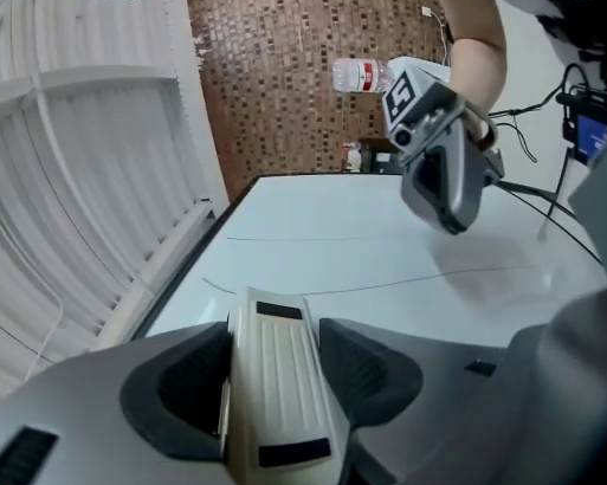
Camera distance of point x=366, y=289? Approx. 21.3 cm
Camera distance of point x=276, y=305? Approx. 11.5 cm
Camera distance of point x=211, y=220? Approx. 245.5 cm
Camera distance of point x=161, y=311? Approx. 16.9 cm
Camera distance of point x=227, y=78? Approx. 119.2 cm
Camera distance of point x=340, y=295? Approx. 20.6 cm
